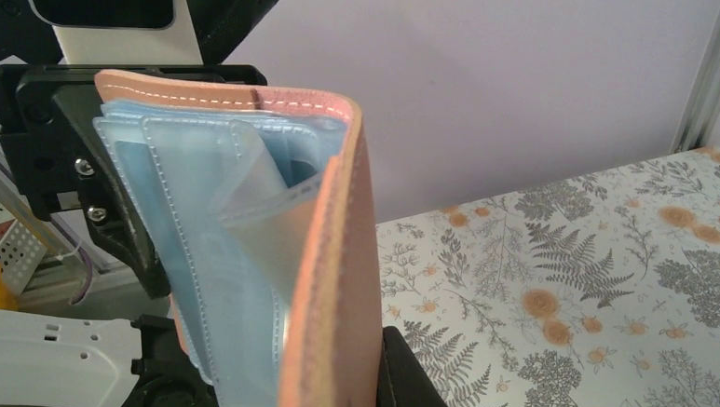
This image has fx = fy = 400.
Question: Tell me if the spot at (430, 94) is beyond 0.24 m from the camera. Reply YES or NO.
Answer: YES

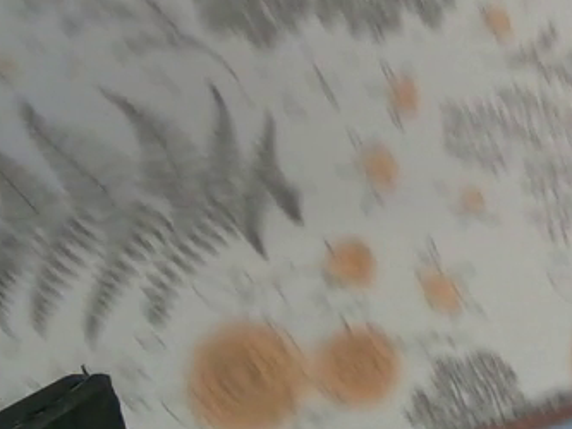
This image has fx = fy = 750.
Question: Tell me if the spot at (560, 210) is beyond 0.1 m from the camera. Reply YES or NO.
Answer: YES

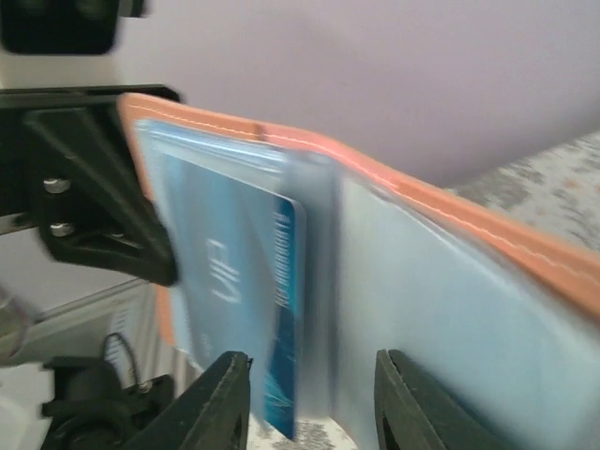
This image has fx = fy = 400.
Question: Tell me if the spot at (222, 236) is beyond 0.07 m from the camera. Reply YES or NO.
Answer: YES

